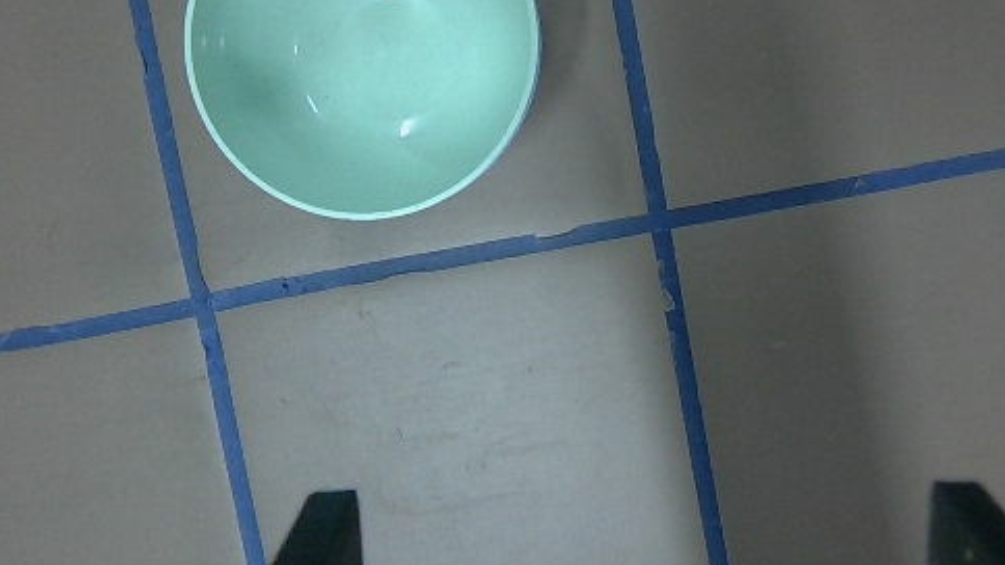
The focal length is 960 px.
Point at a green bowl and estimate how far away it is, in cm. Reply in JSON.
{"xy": [362, 28], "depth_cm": 47.4}
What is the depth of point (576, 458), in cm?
50.0
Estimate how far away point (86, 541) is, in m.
0.509
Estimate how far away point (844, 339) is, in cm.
49.1
